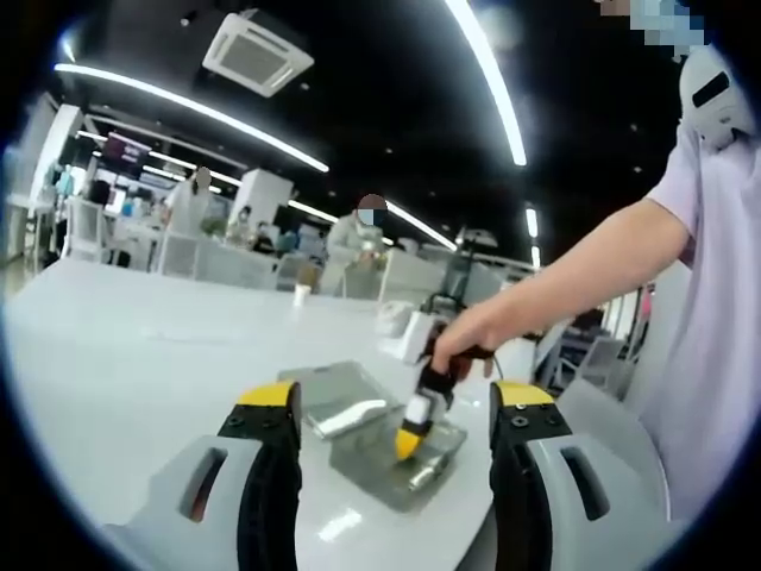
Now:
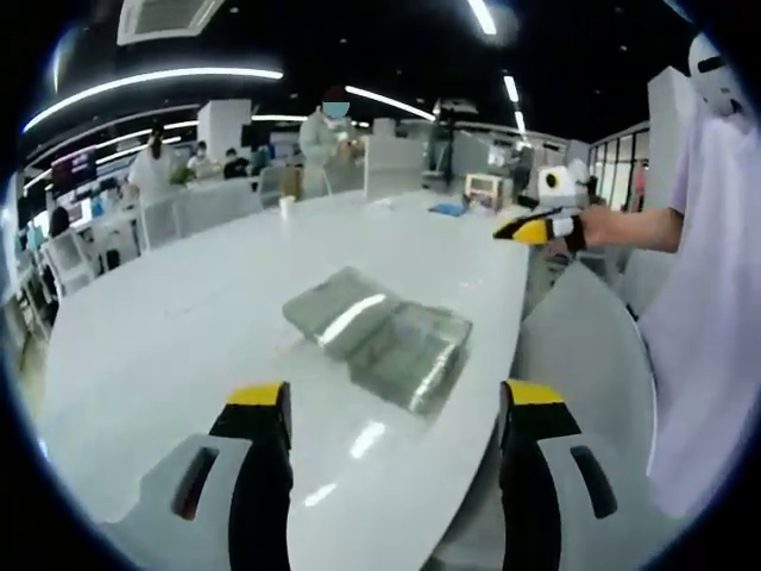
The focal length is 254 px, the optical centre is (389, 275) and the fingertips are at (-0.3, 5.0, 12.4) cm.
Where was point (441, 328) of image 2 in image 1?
[434, 435]
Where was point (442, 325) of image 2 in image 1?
[436, 432]
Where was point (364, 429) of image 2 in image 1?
[340, 514]
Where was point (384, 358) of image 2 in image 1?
[370, 452]
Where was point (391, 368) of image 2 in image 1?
[376, 462]
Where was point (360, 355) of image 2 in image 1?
[347, 441]
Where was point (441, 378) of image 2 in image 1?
[426, 482]
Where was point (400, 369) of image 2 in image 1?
[384, 466]
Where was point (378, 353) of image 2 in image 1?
[365, 446]
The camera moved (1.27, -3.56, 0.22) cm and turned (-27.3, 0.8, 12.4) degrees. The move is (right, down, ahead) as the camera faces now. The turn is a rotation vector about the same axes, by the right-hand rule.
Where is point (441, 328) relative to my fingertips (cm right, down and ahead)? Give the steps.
In image 1: (434, 435)
Lens distortion: too large to triangulate
Depth by eye ≈ 35.8 cm
Right of the camera ≈ 7.5 cm
Down from the camera ≈ 7.8 cm
From the fingertips = (right, down, depth) - fingertips = (7.5, 7.8, 35.8) - (-0.3, 5.0, 12.4) = (7.8, 2.8, 23.4) cm
Would the fingertips close on that exact spot? no
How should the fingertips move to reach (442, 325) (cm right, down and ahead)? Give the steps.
In image 1: (436, 432)
Lens distortion: too large to triangulate
Depth by eye ≈ 36.3 cm
Right of the camera ≈ 7.8 cm
Down from the camera ≈ 7.3 cm
From the fingertips = (right, down, depth) - fingertips = (7.8, 7.3, 36.3) - (-0.3, 5.0, 12.4) = (8.1, 2.3, 23.9) cm
Would the fingertips close on that exact spot? no
